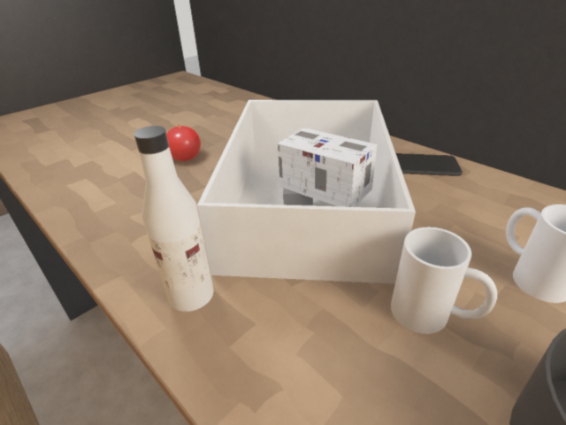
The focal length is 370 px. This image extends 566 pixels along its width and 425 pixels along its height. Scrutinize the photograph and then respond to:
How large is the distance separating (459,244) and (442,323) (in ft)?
0.315

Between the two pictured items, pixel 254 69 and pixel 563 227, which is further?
pixel 254 69

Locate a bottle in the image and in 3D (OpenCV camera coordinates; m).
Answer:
[172, 225], at (-0.117, 0.014, 0.389)

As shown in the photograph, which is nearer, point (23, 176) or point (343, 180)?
point (343, 180)

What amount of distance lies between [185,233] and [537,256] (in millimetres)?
423

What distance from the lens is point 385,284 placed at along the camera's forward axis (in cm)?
49.6

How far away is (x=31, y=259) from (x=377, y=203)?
72.00 inches

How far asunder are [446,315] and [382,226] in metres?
0.124

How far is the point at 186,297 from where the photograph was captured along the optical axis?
1.489 ft

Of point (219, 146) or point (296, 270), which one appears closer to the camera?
point (296, 270)

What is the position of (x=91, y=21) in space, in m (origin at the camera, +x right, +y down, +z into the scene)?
(-0.588, -0.585, 1.126)

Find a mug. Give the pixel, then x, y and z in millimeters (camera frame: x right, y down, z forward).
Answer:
(432, 284), at (158, 76, 386)

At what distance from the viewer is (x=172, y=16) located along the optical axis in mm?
1295

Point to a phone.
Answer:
(429, 165)

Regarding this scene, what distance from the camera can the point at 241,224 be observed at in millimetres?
460

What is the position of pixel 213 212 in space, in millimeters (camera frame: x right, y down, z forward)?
(-86, -1, 453)

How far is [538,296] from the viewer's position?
46.7cm

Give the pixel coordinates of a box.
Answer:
[326,166]

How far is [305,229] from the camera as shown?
17.95 inches

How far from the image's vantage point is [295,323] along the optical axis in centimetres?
44.9

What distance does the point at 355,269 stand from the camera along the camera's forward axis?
488mm
